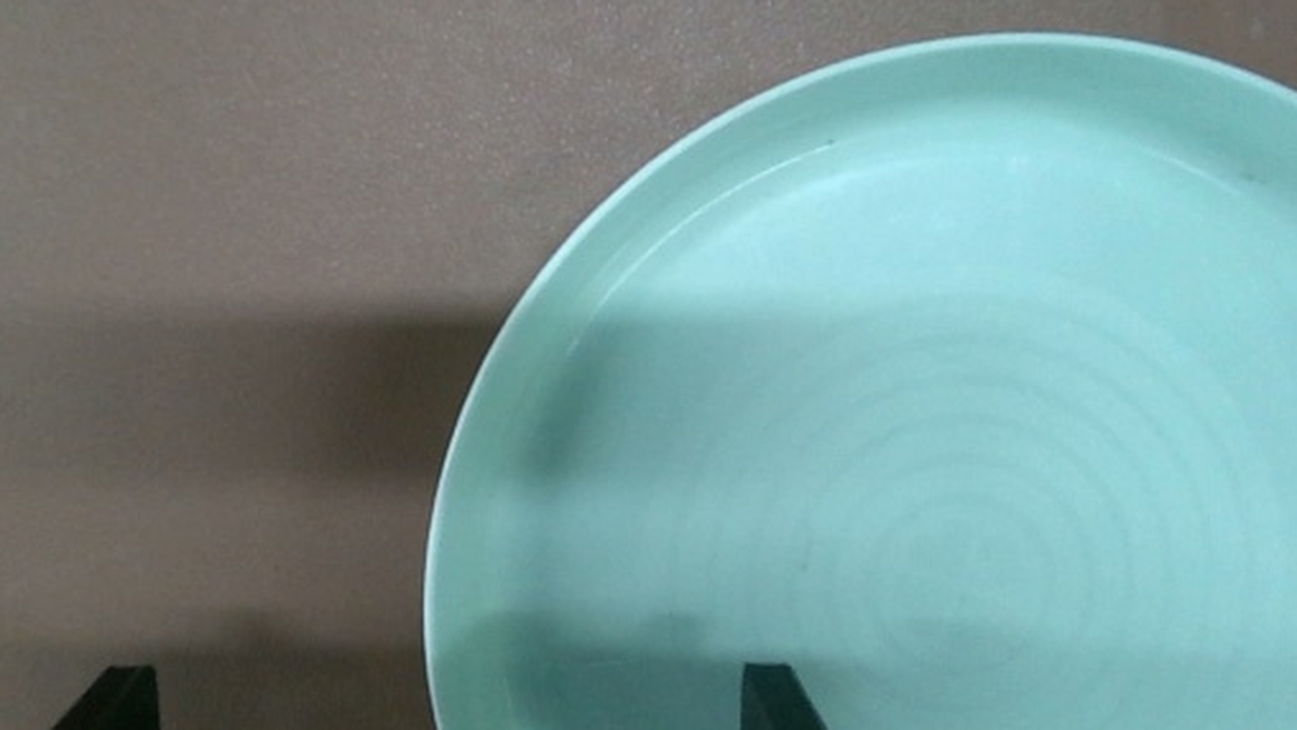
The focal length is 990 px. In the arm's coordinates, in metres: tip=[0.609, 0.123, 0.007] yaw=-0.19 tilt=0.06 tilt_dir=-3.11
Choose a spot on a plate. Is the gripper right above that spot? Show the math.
Plate: pixel (917, 391)
Where the gripper would land: (453, 681)
Offset right in the picture: about 0.081 m
Offset up in the picture: about 0.046 m
Picture right, in the arm's axes = (cos(yaw), sin(yaw)) = (cos(-0.19), sin(-0.19)) = (0.982, -0.189)
Picture up, in the arm's axes = (-sin(yaw), cos(yaw)) = (0.189, 0.982)
Move = offset right * picture right + offset up * picture up = 0.081 * (0.982, -0.189) + 0.046 * (0.189, 0.982) = (0.088, 0.030) m
Goal = tip + move = (0.609, 0.123) + (0.088, 0.030) = (0.697, 0.153) m
Length of the move = sqrt(0.088^2 + 0.030^2) = 0.093 m
Lined up (within 0.02 m)? 0.093 >= 0.02, so no
